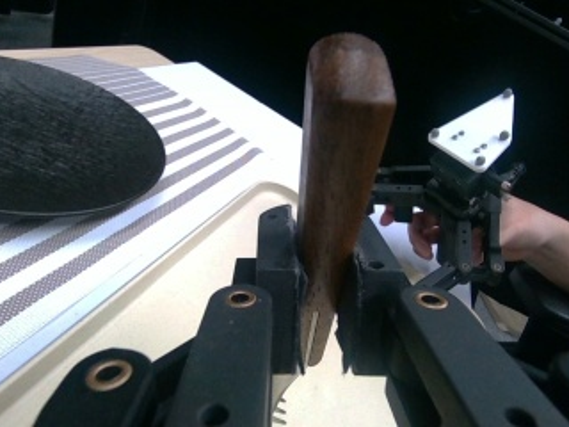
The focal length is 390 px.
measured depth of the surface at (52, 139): 30.9 cm.
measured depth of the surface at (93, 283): 23.7 cm.
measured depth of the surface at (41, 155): 28.9 cm.
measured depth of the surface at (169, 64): 57.8 cm.
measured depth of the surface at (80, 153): 31.1 cm.
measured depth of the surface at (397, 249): 44.1 cm.
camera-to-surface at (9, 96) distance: 32.2 cm.
